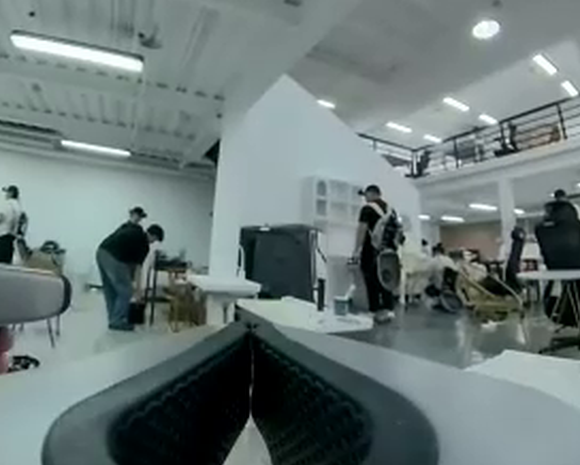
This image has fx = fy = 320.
Determine whether pixel x=478, y=11 is positioned at a distance of less than 1000 centimetres from the camera. True or false? true
Report the depth value at pixel x=376, y=90. (Unit: cm) Don't use digits. eight hundred fifteen centimetres
Measure the straight-line distance from pixel x=376, y=90 to pixel x=425, y=18. (Unit: cm) Don't use digits. two hundred eighty-three centimetres
does the camera sit more than 1000 centimetres from pixel x=425, y=18
True or false? false
is pixel x=79, y=137 behind pixel x=114, y=7 depth-wise
True or false? true
I'm trying to tell which is farther from the camera, pixel x=282, y=65 or pixel x=158, y=207. pixel x=158, y=207
